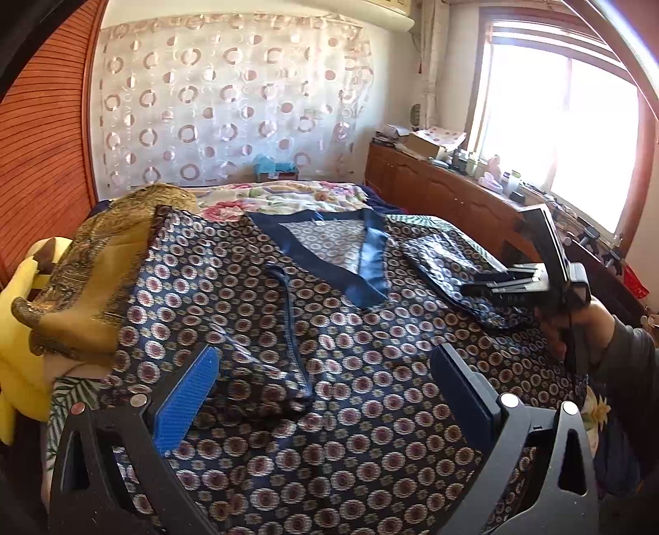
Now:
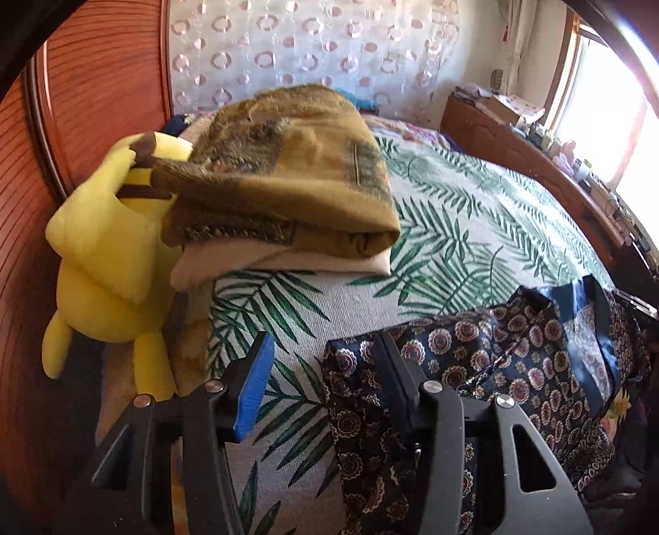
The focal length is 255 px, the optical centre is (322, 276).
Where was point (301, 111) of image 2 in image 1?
[127, 223]
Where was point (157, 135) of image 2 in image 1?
[57, 241]
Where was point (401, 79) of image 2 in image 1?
[319, 136]
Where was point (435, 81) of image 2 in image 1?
[353, 131]
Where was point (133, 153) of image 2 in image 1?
[35, 263]
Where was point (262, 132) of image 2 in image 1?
[83, 258]
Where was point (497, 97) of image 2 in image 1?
[416, 133]
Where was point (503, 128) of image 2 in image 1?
[424, 163]
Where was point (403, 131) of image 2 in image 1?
[315, 191]
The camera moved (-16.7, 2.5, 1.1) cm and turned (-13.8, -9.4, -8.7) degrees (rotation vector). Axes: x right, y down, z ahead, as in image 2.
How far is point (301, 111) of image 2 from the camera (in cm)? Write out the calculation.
Same point in image 1: (127, 223)
Lens distortion: too large to triangulate
Depth ≈ 24.4 cm
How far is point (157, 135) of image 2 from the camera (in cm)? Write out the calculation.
Same point in image 1: (57, 241)
Lens distortion: too large to triangulate
Depth ≈ 31.7 cm
